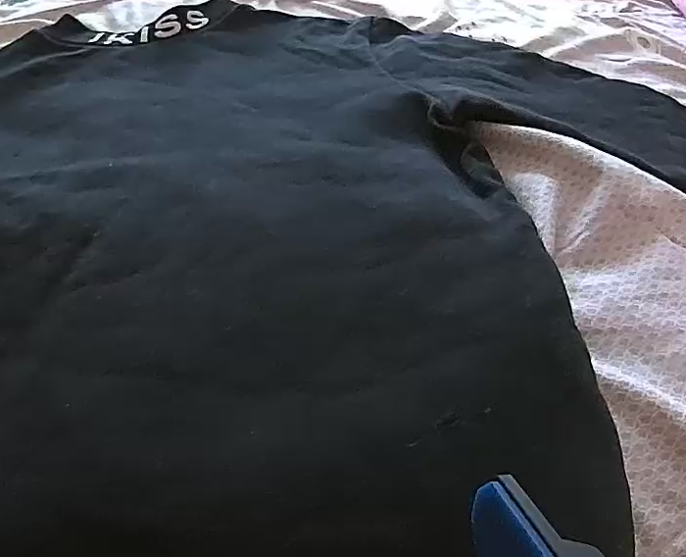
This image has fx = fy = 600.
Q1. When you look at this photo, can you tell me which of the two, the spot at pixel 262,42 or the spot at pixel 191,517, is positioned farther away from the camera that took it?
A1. The spot at pixel 262,42

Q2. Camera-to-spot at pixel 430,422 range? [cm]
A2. Around 17 centimetres

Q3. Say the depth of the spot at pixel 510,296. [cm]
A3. Around 20 centimetres

